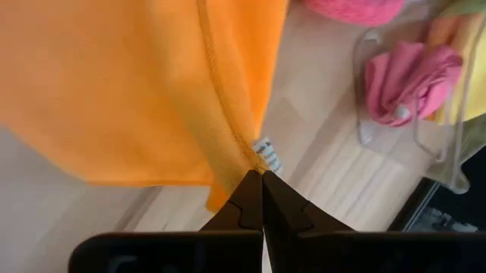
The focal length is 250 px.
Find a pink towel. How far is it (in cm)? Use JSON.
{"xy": [407, 71], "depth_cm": 25.5}
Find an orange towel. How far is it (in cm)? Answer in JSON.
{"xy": [135, 80], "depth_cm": 17.0}
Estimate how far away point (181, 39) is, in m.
0.14
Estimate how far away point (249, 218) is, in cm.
6.4
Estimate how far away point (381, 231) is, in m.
0.43
